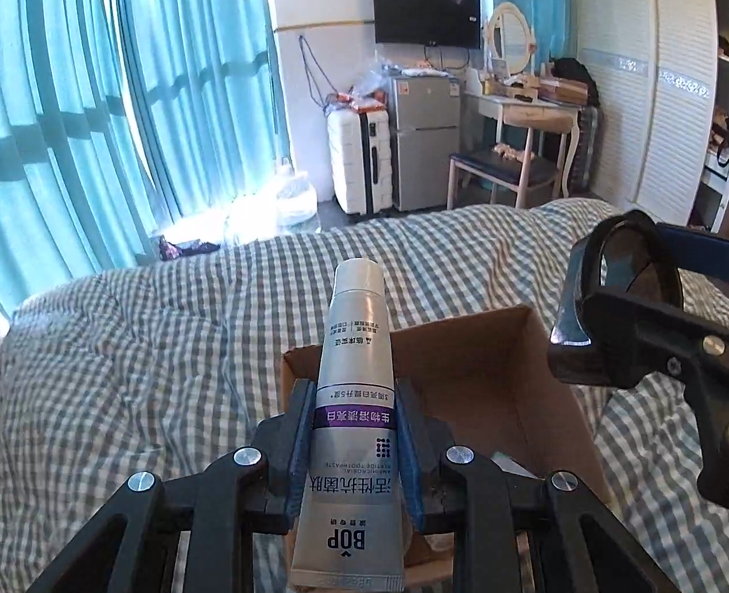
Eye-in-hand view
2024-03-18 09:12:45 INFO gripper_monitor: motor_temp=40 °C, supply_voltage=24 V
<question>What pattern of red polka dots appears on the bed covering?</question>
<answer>The bed covering has a checked pattern rather than red polka dots.</answer>
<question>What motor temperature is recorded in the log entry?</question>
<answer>40 °C</answer>
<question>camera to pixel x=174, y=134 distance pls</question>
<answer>175 cm.</answer>
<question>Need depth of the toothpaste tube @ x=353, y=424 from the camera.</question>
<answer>9 cm.</answer>
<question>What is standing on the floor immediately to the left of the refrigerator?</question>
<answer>A white suitcase</answer>
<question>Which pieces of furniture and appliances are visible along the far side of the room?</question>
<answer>A television, refrigerator, dressing table, chair and wardrobe</answer>
